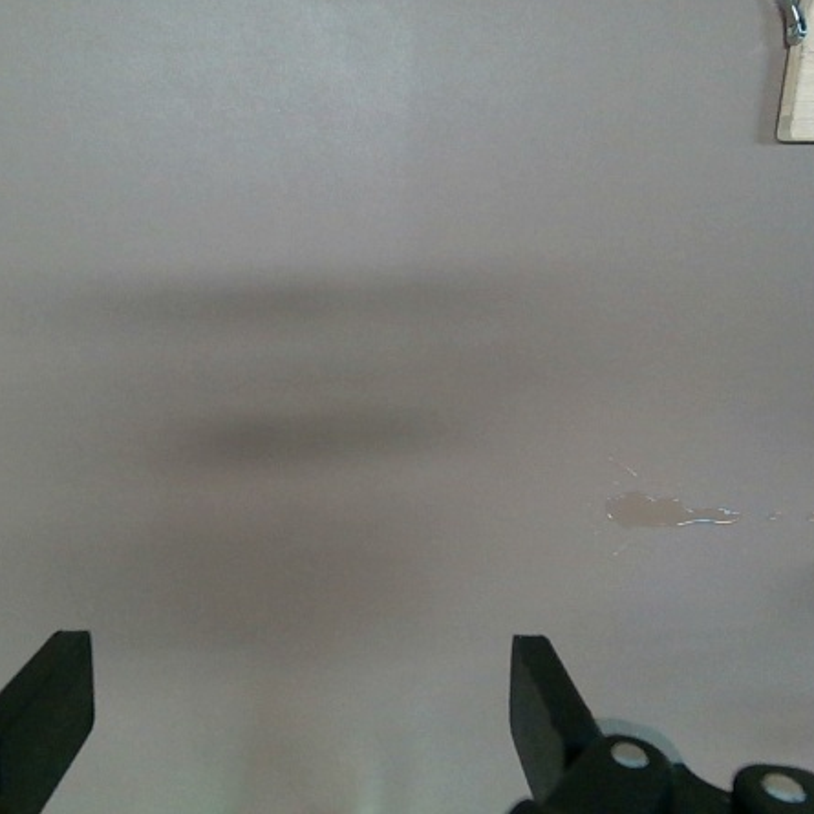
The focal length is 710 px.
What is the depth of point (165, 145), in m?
0.457
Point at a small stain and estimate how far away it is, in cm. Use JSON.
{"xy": [633, 511], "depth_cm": 56.1}
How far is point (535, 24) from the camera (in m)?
0.449
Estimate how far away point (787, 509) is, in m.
0.569
